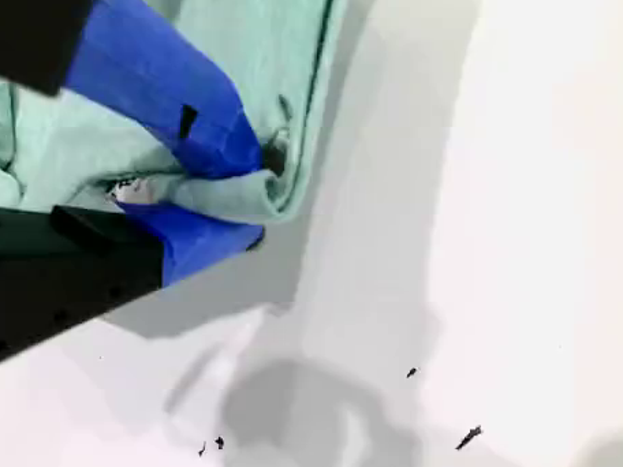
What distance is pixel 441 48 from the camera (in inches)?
5.21

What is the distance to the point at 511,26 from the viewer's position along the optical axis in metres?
0.123

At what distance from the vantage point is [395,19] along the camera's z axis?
0.138 metres

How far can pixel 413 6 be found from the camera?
0.135m

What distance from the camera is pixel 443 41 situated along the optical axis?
0.132 meters

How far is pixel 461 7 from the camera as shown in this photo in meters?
0.130
